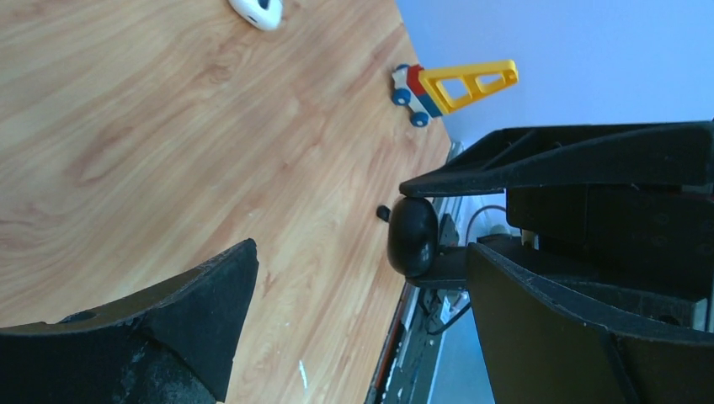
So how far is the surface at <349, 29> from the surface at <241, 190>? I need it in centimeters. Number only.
28.5
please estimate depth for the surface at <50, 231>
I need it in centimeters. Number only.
19.8
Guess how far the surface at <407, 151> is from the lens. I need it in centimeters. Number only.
58.0
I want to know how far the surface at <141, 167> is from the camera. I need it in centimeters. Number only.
24.1
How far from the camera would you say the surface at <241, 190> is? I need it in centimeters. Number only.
30.6
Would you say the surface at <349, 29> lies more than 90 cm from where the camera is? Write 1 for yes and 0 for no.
0
